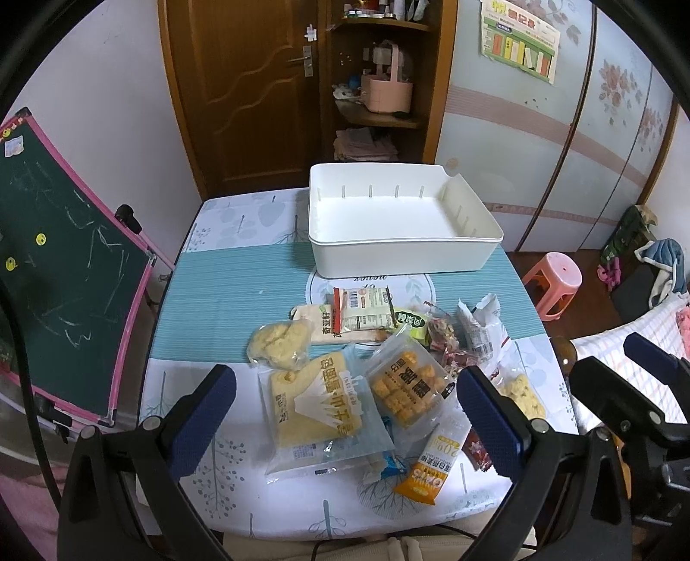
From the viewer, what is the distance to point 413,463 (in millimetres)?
258

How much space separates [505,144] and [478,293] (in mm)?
913

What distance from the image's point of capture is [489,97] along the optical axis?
693mm

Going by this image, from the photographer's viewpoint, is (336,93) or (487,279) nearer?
(487,279)

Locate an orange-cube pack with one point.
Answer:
(408, 391)

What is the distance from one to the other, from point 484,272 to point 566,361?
0.310 m

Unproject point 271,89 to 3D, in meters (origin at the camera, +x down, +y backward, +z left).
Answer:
(-1.119, -1.105, 0.396)

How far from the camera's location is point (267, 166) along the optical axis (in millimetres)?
1516

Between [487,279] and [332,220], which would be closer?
[487,279]

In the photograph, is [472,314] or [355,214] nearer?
[472,314]

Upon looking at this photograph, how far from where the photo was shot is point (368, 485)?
0.249m

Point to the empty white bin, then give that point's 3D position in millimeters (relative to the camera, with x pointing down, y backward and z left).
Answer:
(401,255), at (-56, -390, -88)

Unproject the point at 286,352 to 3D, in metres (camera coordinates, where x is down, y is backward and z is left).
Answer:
(0.073, -0.314, 0.069)

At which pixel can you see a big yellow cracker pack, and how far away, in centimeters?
(317, 408), 26.6 centimeters

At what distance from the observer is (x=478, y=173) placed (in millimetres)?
988

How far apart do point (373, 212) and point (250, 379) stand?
40.1 centimetres

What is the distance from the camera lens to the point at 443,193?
560 mm

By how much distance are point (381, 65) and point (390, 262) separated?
1124mm

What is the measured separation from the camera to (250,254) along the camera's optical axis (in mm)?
465

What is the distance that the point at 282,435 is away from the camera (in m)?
0.248
